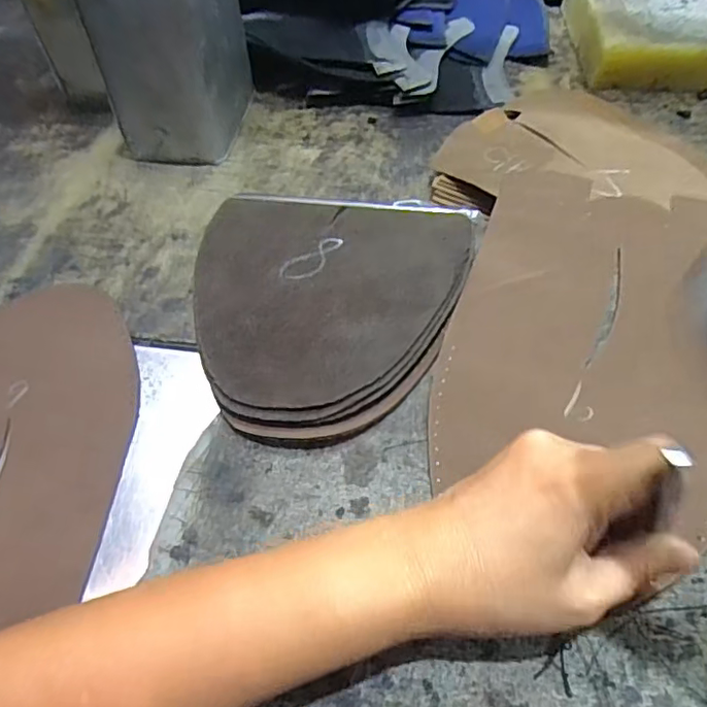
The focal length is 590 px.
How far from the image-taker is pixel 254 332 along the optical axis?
0.33m

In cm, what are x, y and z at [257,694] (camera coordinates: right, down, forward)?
(-3.2, 11.5, 19.7)

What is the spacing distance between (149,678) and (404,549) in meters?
0.09

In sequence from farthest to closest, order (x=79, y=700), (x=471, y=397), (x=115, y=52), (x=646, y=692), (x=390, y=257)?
(x=115, y=52)
(x=390, y=257)
(x=471, y=397)
(x=646, y=692)
(x=79, y=700)

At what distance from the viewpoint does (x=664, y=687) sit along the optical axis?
9.21 inches

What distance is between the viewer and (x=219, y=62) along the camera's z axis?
1.824 feet

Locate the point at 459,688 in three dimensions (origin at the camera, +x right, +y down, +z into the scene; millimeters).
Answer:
(43, 137, 239)

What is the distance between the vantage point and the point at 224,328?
0.33m

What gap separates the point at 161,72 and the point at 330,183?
0.18 metres

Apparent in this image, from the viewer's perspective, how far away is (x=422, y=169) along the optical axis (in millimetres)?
581

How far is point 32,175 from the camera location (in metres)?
0.60

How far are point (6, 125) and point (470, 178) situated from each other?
0.52m

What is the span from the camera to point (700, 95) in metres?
0.63

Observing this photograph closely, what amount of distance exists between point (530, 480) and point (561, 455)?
15 millimetres

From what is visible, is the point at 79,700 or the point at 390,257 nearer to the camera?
the point at 79,700

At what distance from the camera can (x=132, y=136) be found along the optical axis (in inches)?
23.32

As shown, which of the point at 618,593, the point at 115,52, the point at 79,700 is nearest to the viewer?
the point at 79,700

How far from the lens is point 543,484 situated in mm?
207

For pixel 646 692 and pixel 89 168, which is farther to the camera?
pixel 89 168

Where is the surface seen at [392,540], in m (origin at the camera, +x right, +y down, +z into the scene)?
(0.014, 0.070, 0.218)

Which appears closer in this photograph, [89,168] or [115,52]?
[115,52]

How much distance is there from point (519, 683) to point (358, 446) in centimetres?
12.9

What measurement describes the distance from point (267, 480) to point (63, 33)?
0.61 metres
